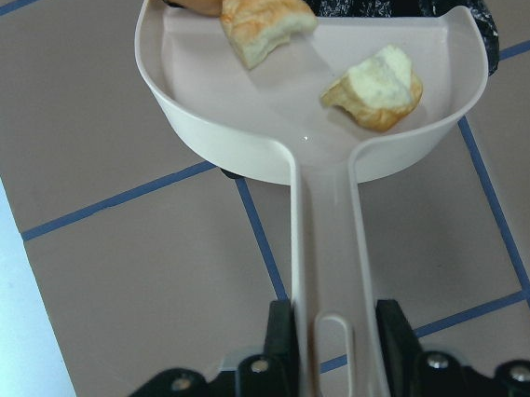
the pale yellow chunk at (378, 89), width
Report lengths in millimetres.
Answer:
It measures about 50 mm.
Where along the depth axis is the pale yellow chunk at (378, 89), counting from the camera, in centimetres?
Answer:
The depth is 25.8 cm.
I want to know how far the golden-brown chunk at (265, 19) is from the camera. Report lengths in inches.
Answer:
Depth: 10.6 in.
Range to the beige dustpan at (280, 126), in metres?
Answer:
About 0.263 m from the camera.
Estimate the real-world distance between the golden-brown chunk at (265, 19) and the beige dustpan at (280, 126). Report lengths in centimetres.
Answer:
About 6.9 cm, straight-line.
